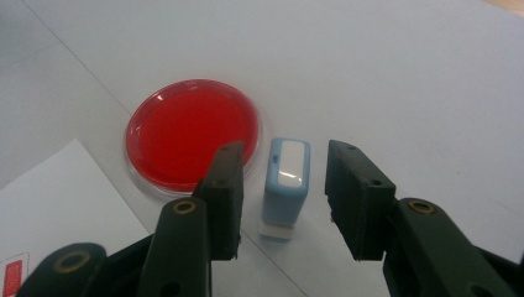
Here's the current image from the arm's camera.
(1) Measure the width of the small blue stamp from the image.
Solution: 1.4 cm
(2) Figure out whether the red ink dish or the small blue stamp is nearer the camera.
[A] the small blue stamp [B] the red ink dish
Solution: A
